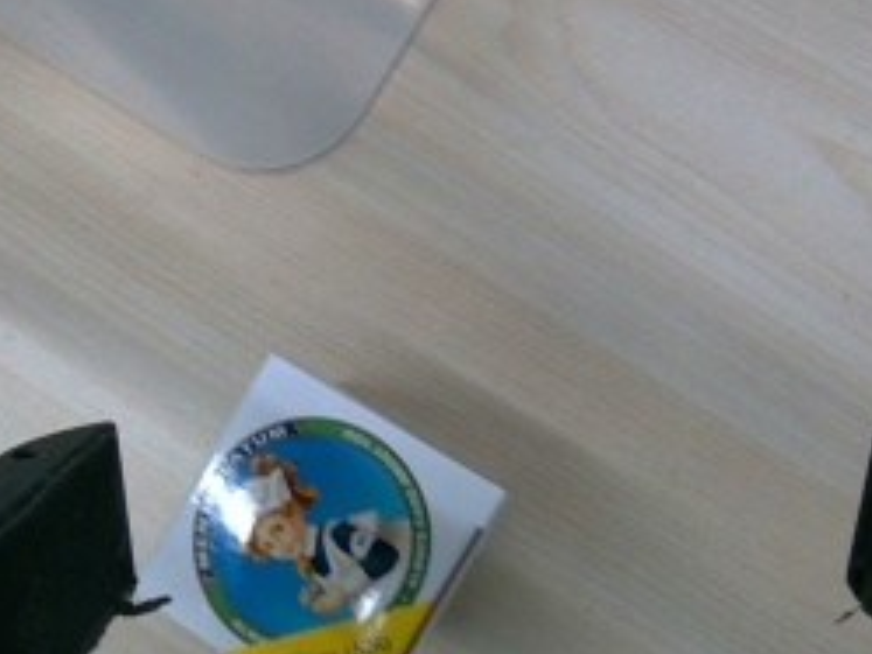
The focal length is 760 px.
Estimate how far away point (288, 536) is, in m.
0.120
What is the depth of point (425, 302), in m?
0.186
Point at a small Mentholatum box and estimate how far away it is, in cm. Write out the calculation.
Location: (334, 519)
Edge pixels: (202, 476), (433, 614)
Apparent span = √((433 − 202)² + (614 − 476)²) = 269 px
Actual span ≈ 4.3 cm
Depth = focal length × actual span ÷ apparent span = 760 × 4.3 ÷ 269 = 12.1 cm
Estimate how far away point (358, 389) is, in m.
0.185
